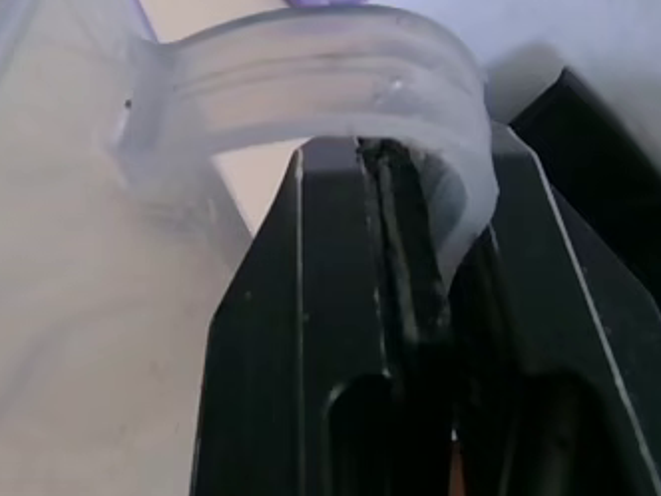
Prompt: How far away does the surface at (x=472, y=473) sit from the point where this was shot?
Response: ~67 mm

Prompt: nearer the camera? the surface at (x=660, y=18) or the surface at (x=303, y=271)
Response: The surface at (x=303, y=271)

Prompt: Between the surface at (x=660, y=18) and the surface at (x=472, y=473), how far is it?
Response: ~869 mm

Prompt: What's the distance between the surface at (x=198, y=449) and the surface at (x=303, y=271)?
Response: ~15 mm

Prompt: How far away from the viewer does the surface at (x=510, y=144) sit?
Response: ~73 mm

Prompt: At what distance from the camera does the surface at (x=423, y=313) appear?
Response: ~63 mm

